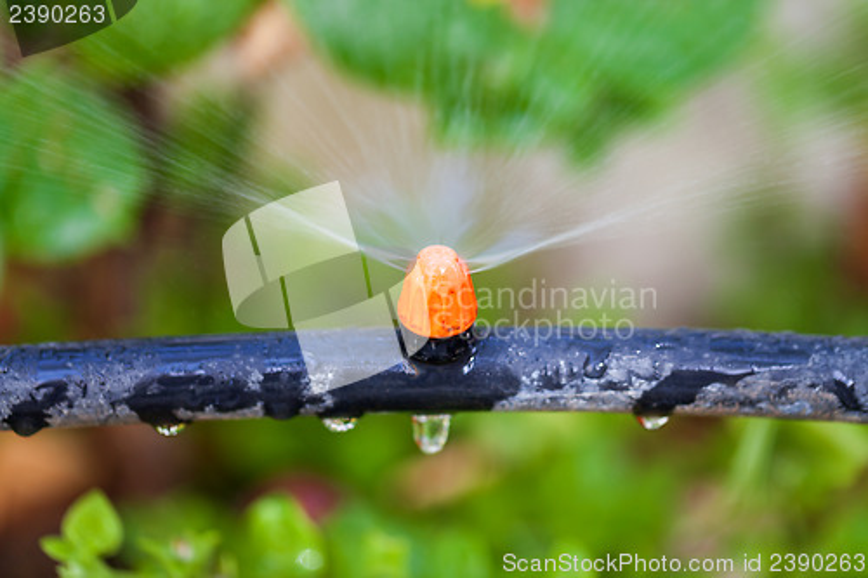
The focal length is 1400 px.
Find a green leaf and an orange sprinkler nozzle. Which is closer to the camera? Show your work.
Green leaf: pixel (92, 525), depth: about 26.5 cm
Orange sprinkler nozzle: pixel (438, 294), depth: about 20.6 cm
Comparison: 20.6 < 26.5
Closer to the camera: orange sprinkler nozzle
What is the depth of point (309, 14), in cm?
31.8
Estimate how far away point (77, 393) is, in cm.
21.1
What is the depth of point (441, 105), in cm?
33.6
